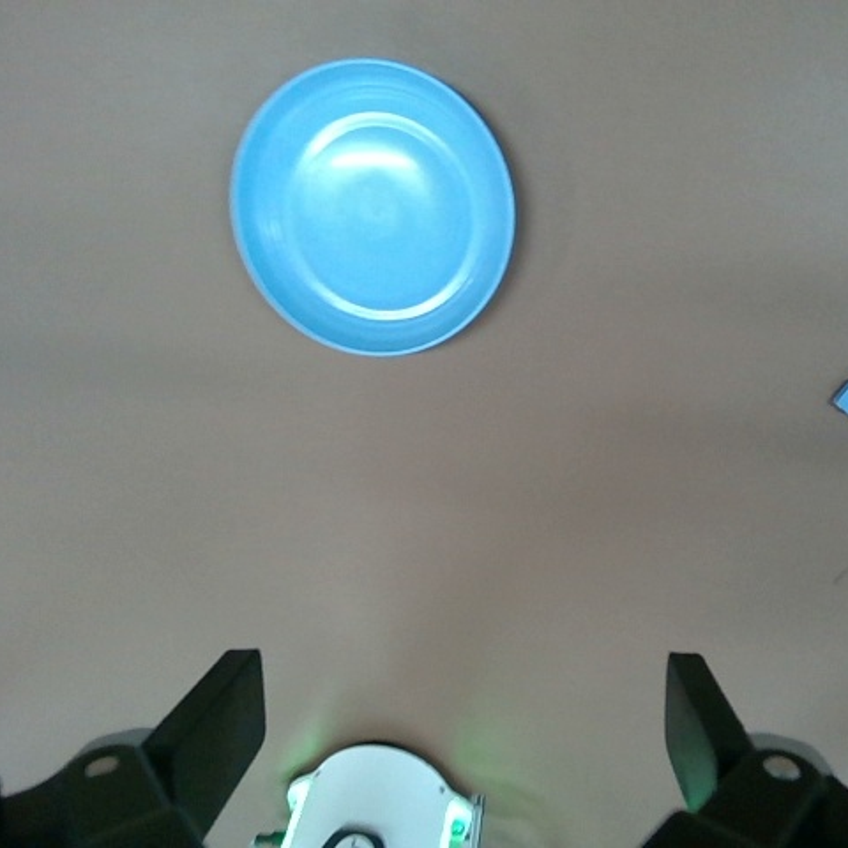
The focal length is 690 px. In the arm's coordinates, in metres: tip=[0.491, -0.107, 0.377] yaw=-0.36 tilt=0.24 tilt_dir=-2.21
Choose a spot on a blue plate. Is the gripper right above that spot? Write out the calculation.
Blue plate: at (371, 205)
Going straight down, the gripper lands at: (526, 353)
Error right in the image ≈ -0.110 m
Error up in the image ≈ 0.111 m
Image right, in the arm's axes = (cos(yaw), sin(yaw)) = (cos(-0.36), sin(-0.36)) = (0.936, -0.352)
Image up, in the arm's axes = (-sin(yaw), cos(yaw)) = (0.352, 0.936)
Move = error right * image right + error up * image up = -0.110 * (0.936, -0.352) + 0.111 * (0.352, 0.936) = (-0.064, 0.143) m
Goal = tip + move = (0.491, -0.107) + (-0.064, 0.143) = (0.427, 0.036) m
Length of the move = sqrt((-0.064)^2 + 0.143^2) = 0.157 m
Lined up (within 0.02 m)? 0.157 >= 0.02, so no
